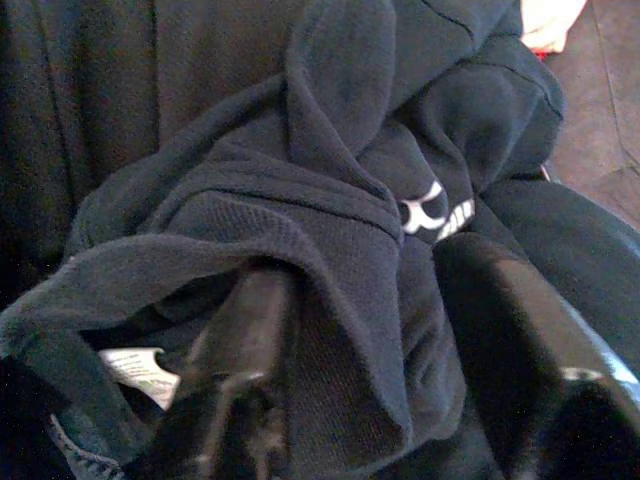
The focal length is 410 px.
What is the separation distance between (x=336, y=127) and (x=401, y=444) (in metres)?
0.09

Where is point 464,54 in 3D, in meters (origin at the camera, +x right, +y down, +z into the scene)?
(0.055, -0.070, 0.154)

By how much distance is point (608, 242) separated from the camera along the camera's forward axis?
200 millimetres

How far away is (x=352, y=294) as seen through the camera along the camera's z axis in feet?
0.30

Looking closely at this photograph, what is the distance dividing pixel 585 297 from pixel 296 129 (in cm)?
16.4

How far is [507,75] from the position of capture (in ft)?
0.57

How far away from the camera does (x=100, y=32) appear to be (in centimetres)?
11.5

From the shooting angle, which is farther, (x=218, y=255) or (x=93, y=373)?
(x=93, y=373)

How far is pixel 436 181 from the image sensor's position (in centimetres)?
15.5

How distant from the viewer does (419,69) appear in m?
0.14

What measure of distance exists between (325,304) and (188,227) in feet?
0.11

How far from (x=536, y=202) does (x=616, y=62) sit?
2.354 ft

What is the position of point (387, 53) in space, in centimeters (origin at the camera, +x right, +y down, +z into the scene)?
(2.0, -5.5, 12.1)

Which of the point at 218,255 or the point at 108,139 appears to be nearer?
the point at 218,255

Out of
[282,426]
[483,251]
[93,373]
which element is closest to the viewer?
[282,426]

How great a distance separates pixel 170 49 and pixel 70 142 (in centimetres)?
4.2

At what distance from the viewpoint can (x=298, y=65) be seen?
0.366ft

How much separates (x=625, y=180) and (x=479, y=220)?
701mm

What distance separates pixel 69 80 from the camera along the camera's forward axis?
0.386 feet

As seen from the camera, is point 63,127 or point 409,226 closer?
point 63,127

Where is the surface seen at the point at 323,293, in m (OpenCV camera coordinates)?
(0.001, 0.012, 0.083)

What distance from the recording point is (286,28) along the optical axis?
11.6 cm

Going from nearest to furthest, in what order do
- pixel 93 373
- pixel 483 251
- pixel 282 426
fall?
pixel 282 426 < pixel 483 251 < pixel 93 373
